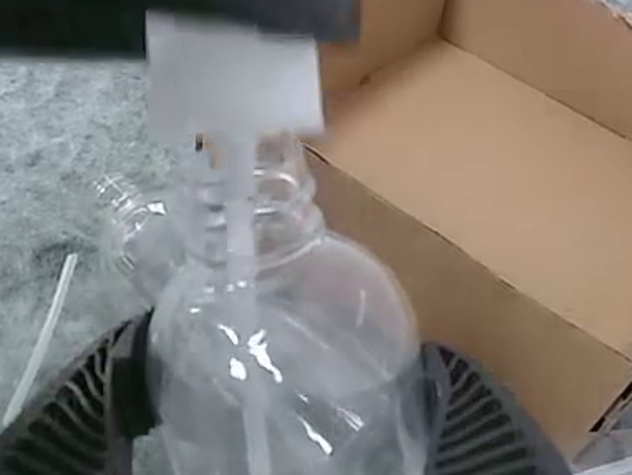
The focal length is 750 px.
For my depth test, please say which of the point at x=14, y=293 and the point at x=204, y=406 is the farther object.
the point at x=14, y=293

Distance of the point at x=70, y=314 from the lens? Roughly is fine.
26 centimeters

How far is the point at x=617, y=334 from where the picture was taken? Roughly is fine.
30 centimeters

Depth reading at the point at x=589, y=185? Roughly is fine.
35 centimeters

Is it the case that the point at x=34, y=454 is closer to the camera than the point at x=428, y=366?
yep

